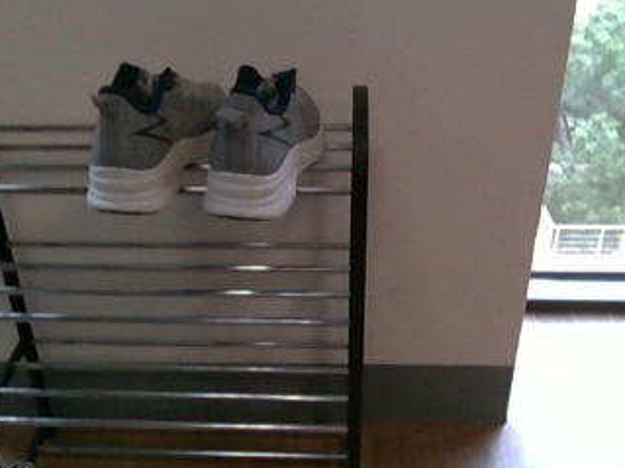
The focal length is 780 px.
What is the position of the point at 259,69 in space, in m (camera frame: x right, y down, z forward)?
(-0.060, -0.181, 0.893)

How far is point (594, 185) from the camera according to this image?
1490 mm

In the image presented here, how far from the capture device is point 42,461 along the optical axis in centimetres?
110.3

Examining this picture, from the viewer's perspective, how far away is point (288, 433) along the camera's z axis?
116.0 cm

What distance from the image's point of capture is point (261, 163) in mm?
789

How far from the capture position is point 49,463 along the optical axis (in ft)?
3.611

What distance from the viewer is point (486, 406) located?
46.06 inches

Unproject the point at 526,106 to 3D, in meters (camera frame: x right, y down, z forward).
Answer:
(0.247, -0.146, 0.927)

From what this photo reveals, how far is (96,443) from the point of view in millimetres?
1134

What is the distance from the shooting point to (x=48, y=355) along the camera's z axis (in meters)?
1.122

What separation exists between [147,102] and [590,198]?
1.005 metres

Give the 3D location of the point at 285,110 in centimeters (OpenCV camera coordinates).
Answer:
(-2.7, -11.8, 77.3)

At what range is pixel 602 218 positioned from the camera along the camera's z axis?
151.9cm
